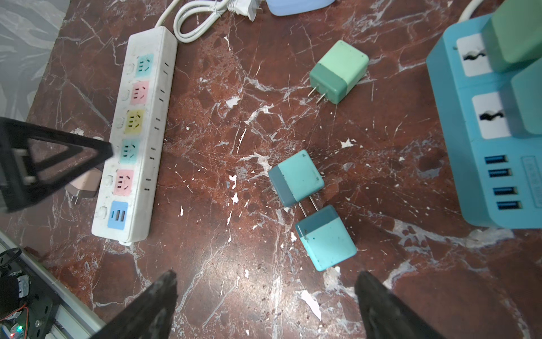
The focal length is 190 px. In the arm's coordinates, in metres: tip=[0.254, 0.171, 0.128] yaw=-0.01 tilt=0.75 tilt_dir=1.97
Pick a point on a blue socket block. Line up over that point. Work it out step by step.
Blue socket block: pixel (322, 232)
Where the gripper would land: (301, 243)
Offset right in the picture ≈ 0.025 m
Offset up in the picture ≈ 0.013 m
Picture right, in the arm's axes = (cos(yaw), sin(yaw)) = (cos(-0.01), sin(-0.01)) = (1.000, -0.010)
Picture up, in the arm's axes = (-sin(yaw), cos(yaw)) = (0.010, 1.000)
Move = offset right × picture right + offset up × picture up = 0.025 × (1.000, -0.010) + 0.013 × (0.010, 1.000) = (0.025, 0.013) m
Target = tip + move = (0.254, 0.171) + (0.025, 0.013) = (0.279, 0.184) m
Distance to move = √(0.025² + 0.013²) = 0.028 m
Already lined up (within 0.02 m)? 0.028 ≥ 0.02, so no
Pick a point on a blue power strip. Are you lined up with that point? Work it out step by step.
Blue power strip: pixel (484, 156)
Where the gripper would land: (301, 243)
Offset right in the picture ≈ 0.145 m
Offset up in the picture ≈ 0.068 m
Picture right, in the arm's axes = (cos(yaw), sin(yaw)) = (cos(-0.01), sin(-0.01)) = (1.000, -0.010)
Picture up, in the arm's axes = (-sin(yaw), cos(yaw)) = (0.010, 1.000)
Move = offset right × picture right + offset up × picture up = 0.145 × (1.000, -0.010) + 0.068 × (0.010, 1.000) = (0.146, 0.067) m
Target = tip + move = (0.254, 0.171) + (0.146, 0.067) = (0.400, 0.238) m
Distance to move = √(0.146² + 0.067²) = 0.161 m
Lined up (within 0.02 m)? 0.161 ≥ 0.02, so no
